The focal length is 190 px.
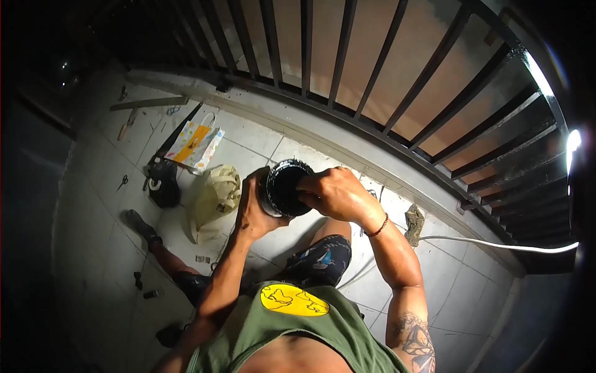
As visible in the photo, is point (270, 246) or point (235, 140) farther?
point (235, 140)

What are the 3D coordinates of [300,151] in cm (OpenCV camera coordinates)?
(4.5, -18.6, 85.4)

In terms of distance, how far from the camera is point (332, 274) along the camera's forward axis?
21.63 inches

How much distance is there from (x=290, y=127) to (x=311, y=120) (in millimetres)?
102

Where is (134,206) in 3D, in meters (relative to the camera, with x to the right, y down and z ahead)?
(-0.954, 0.085, 0.879)

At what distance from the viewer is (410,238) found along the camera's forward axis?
73.9 centimetres

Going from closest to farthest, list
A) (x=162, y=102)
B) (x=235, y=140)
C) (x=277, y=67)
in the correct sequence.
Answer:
(x=277, y=67), (x=235, y=140), (x=162, y=102)

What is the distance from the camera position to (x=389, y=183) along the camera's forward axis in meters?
0.761

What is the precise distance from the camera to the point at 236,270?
13.37 inches

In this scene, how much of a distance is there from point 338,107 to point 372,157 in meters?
0.245

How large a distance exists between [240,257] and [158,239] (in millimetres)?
718

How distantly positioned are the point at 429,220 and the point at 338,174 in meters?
0.795

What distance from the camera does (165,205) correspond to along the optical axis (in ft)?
2.787

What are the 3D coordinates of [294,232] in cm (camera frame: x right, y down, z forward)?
(1.4, 17.0, 79.4)

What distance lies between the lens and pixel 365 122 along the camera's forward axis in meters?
0.572

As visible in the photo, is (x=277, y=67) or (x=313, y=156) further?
(x=313, y=156)

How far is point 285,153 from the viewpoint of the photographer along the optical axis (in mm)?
857

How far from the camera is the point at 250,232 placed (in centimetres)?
34.0

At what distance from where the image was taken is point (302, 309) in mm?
309

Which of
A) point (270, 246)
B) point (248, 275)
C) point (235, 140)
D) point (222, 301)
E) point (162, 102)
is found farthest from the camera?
point (162, 102)

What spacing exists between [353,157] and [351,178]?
52.4cm

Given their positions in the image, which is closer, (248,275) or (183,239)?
(248,275)

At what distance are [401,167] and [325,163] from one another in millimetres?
335
